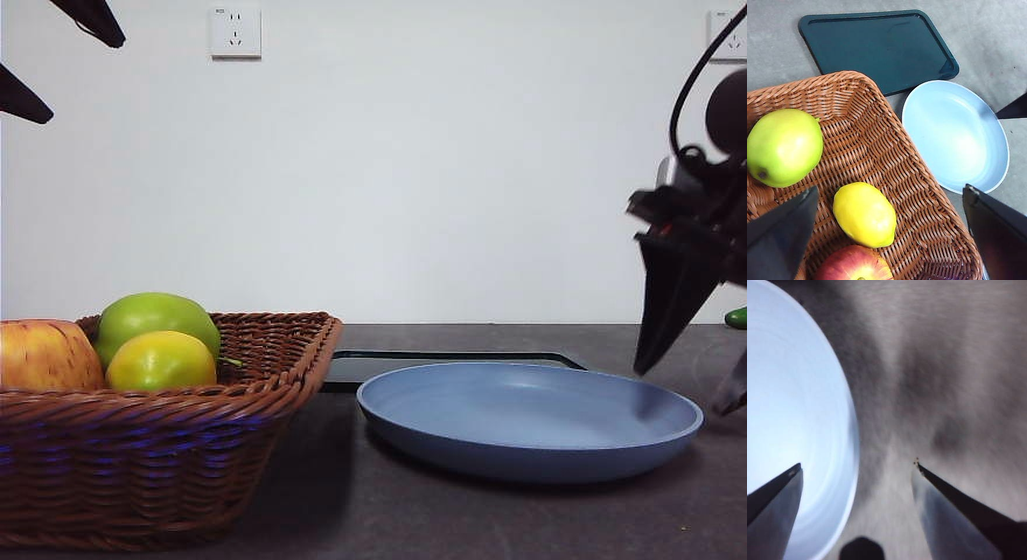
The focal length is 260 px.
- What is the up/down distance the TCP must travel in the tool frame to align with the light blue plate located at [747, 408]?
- 1.0 cm up
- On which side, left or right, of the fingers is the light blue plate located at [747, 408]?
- left
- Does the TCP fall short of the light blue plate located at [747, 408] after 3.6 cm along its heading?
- yep
